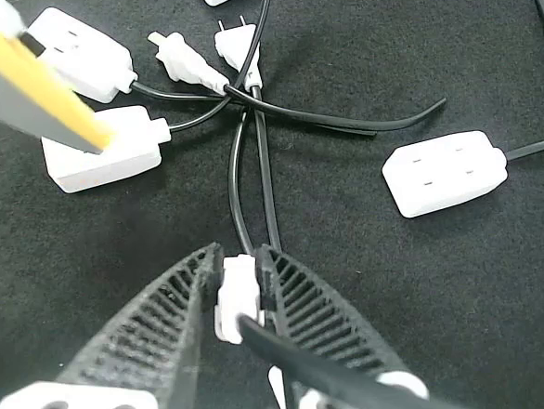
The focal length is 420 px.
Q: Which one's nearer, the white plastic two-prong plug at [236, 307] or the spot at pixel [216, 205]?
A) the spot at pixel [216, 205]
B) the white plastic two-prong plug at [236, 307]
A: B
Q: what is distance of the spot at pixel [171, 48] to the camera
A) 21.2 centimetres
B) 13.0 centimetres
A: A
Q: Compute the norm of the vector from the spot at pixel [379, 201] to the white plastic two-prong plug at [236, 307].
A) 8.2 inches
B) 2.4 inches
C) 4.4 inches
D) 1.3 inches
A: C
